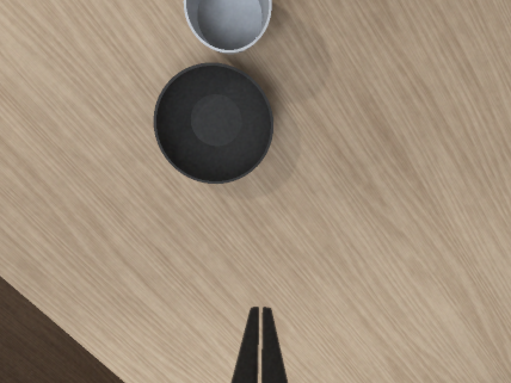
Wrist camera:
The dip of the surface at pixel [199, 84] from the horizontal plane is 44 deg.
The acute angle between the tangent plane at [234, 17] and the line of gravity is 90 deg.
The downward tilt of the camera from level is 73 deg.
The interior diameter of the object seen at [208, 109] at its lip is 83 millimetres.
